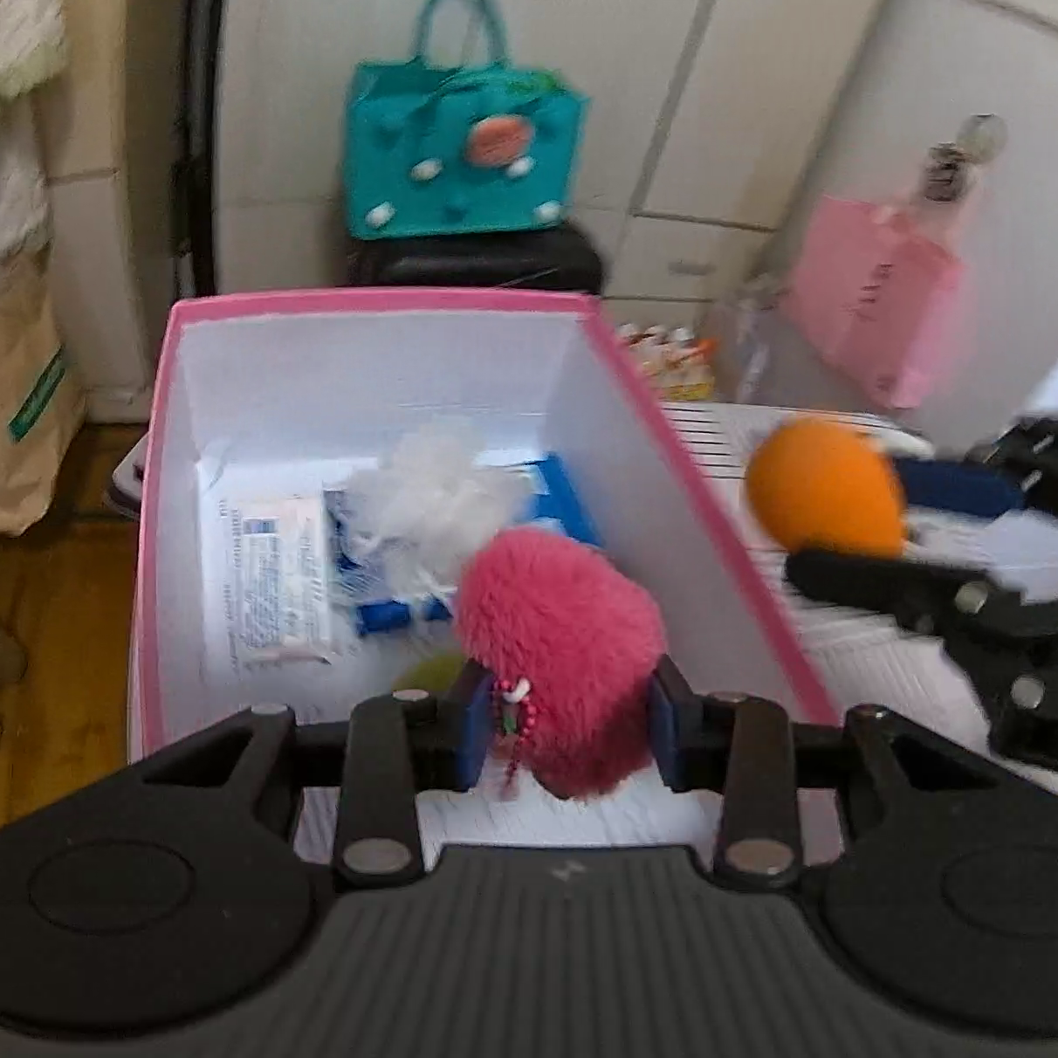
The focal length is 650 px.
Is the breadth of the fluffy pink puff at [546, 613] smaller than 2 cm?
Nope
